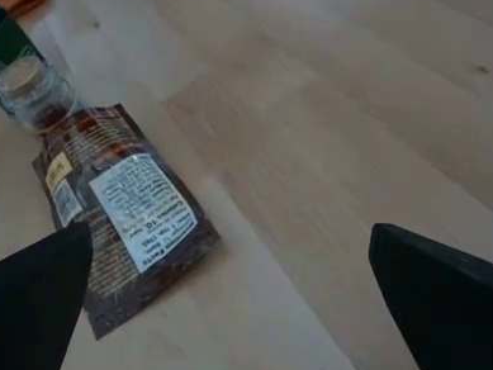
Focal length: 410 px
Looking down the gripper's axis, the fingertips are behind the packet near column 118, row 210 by 11.0 centimeters.
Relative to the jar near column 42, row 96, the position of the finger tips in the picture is lower.
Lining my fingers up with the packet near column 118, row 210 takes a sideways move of 5.0 centimeters to the left.
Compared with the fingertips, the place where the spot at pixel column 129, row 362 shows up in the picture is lower.
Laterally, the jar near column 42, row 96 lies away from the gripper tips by 9.9 centimeters to the left.
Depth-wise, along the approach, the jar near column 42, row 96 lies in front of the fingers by 15.1 centimeters.
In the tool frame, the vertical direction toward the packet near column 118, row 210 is down.
